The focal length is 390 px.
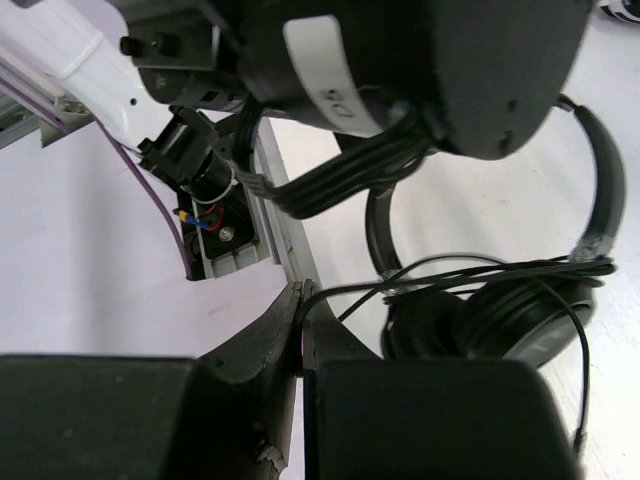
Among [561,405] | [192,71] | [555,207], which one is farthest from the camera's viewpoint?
[555,207]

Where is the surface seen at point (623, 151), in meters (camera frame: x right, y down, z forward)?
(0.290, -0.090, 0.370)

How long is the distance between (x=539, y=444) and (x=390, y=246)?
249mm

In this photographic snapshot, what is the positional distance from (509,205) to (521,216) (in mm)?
16

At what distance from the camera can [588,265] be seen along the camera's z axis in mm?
182

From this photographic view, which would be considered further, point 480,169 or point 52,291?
point 52,291

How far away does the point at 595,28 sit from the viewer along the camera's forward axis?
423mm

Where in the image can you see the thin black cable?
(430, 282)

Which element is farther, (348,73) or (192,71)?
(192,71)

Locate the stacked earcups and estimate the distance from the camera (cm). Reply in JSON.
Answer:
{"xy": [500, 322], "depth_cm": 18.9}

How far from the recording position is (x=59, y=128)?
673 millimetres

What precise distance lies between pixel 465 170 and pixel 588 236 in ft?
0.791

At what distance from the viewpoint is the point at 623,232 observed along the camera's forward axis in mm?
346

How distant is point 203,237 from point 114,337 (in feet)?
0.554

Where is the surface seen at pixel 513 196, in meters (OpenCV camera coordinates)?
(0.193, -0.050, 0.389)

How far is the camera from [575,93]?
40.5 cm

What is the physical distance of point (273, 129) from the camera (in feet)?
1.719

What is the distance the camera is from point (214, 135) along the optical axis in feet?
1.358

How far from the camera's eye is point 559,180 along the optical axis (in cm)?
38.0
